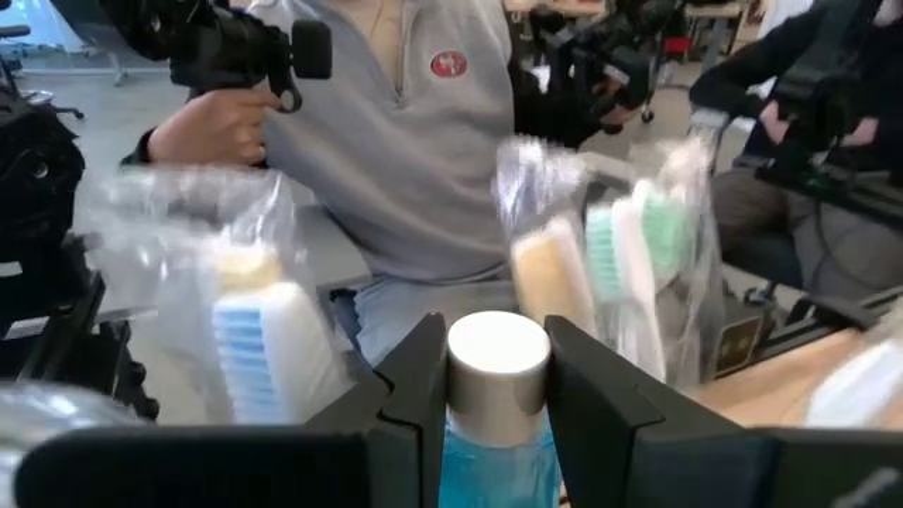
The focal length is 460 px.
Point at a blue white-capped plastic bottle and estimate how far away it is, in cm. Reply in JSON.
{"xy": [500, 460], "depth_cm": 9.3}
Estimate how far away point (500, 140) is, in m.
0.696
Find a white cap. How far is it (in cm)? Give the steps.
Location: (500, 347)
Edge pixels: (497, 446), (500, 312)
Span in pixels = √((500 - 497)² + (446 - 312)²) = 134 px
Physical span ≈ 2.7 cm
Depth = focal length · physical span / span in pixels = 460 · 2.7 / 134 = 9.3 cm
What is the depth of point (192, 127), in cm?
41.1
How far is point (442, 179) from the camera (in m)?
0.686
